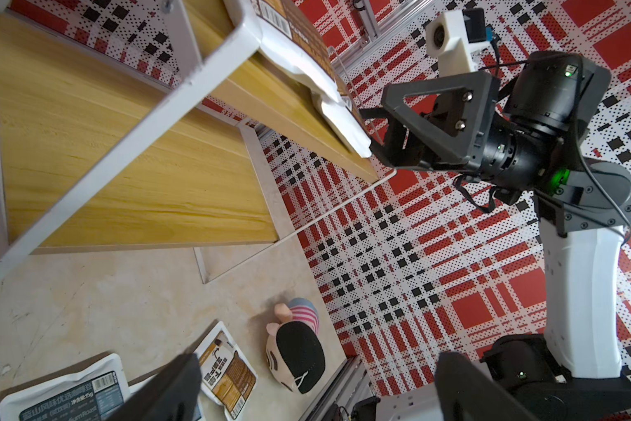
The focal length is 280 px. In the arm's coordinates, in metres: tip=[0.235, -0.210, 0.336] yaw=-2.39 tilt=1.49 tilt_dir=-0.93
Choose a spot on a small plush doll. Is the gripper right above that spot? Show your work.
Small plush doll: at (295, 354)
Where the gripper would land: below the image
Error right in the image ≈ 0.268 m
Error up in the image ≈ 0.209 m
Image right, in the arm's axes = (cos(yaw), sin(yaw)) = (cos(-2.39), sin(-2.39)) = (-0.731, -0.683)
Image up, in the arm's axes = (-sin(yaw), cos(yaw)) = (0.683, -0.731)
Move = error right · image right + error up · image up = 0.268 · (-0.731, -0.683) + 0.209 · (0.683, -0.731) = (-0.053, -0.336) m
New position = tip + move = (0.235, -0.210) + (-0.053, -0.336) = (0.182, -0.546) m
Distance to move = √((-0.053)² + (-0.336)²) = 0.340 m
Lined up (within 0.02 m)? 0.340 ≥ 0.02, so no
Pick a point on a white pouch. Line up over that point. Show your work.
White pouch: at (50, 414)
Where the gripper would land: below the image
Error right in the image ≈ 0.008 m
Error up in the image ≈ 0.060 m
Image right, in the arm's axes = (cos(yaw), sin(yaw)) = (cos(-2.39), sin(-2.39)) = (-0.731, -0.683)
Image up, in the arm's axes = (-sin(yaw), cos(yaw)) = (0.683, -0.731)
Move = error right · image right + error up · image up = 0.008 · (-0.731, -0.683) + 0.060 · (0.683, -0.731) = (0.035, -0.049) m
New position = tip + move = (0.235, -0.210) + (0.035, -0.049) = (0.270, -0.259) m
Distance to move = √(0.035² + (-0.049)²) = 0.060 m
Lined up already (within 0.02 m)? 0.060 ≥ 0.02, so no
